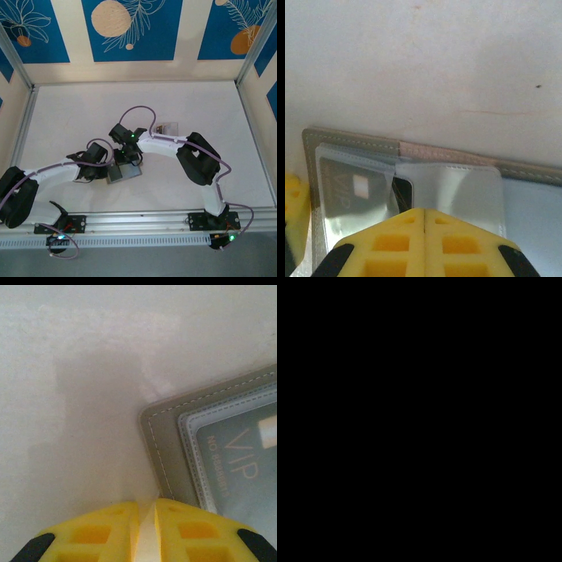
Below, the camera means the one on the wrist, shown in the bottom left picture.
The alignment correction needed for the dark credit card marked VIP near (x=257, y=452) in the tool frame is 4 cm to the right and 3 cm up.
